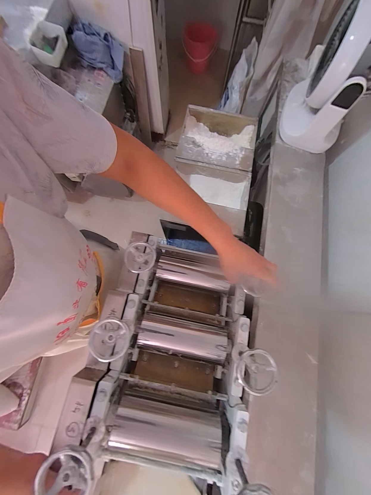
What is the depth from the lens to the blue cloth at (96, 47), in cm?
97.7
